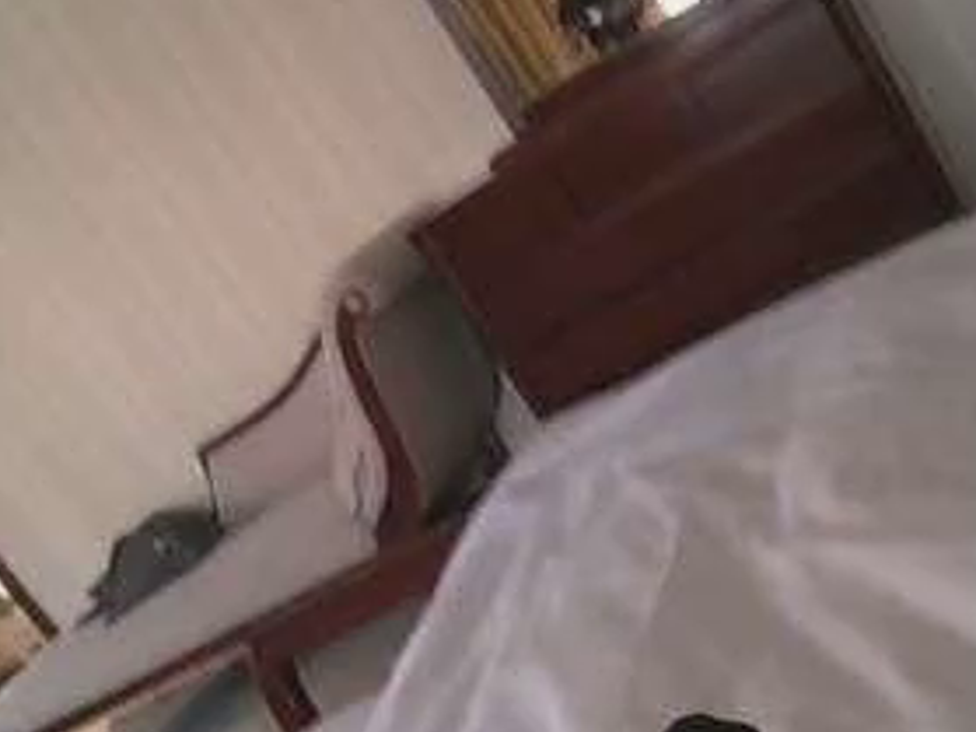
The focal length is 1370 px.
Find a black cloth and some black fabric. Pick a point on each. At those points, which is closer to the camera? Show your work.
Black cloth: pixel (603, 5), depth ≈ 343.7 cm
Black fabric: pixel (166, 541), depth ≈ 404.2 cm
Compare the depths: 343.7 < 404.2
Answer: black cloth
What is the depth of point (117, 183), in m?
3.902
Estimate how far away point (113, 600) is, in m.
4.103
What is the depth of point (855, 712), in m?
0.841
